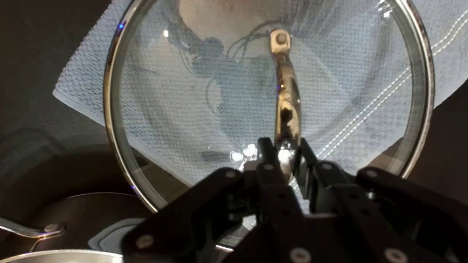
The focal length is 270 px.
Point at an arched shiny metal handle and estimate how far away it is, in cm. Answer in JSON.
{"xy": [288, 99], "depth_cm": 15.7}
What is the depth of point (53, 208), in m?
0.291
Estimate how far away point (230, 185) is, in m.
0.112
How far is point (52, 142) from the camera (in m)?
0.290
